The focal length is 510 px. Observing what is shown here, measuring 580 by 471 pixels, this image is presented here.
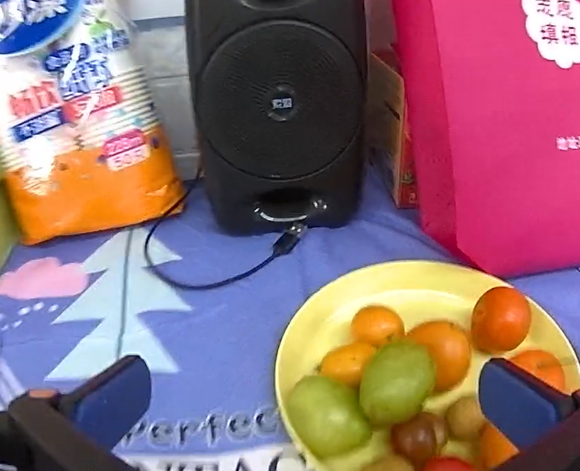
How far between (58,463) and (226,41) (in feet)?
1.013

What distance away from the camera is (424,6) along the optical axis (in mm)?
306

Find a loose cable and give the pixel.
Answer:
(285, 243)

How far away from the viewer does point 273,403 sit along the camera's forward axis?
283mm

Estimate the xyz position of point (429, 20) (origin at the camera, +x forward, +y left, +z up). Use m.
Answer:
(0.303, -0.089, 0.139)

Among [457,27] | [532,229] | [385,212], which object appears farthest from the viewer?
[385,212]

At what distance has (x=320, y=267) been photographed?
37.6 cm

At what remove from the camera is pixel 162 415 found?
0.278 m

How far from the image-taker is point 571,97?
327mm

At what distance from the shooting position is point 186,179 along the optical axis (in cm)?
48.1

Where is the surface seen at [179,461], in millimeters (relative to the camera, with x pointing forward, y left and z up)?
(253, 60, -120)

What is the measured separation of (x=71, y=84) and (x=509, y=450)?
384 millimetres

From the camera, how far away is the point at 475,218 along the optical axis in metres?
0.322

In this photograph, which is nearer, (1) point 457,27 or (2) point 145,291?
(1) point 457,27

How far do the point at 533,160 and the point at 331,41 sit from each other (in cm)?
16.1

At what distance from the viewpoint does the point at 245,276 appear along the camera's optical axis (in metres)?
0.373

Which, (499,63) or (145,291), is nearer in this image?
(499,63)

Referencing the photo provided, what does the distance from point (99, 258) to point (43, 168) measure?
0.280 ft
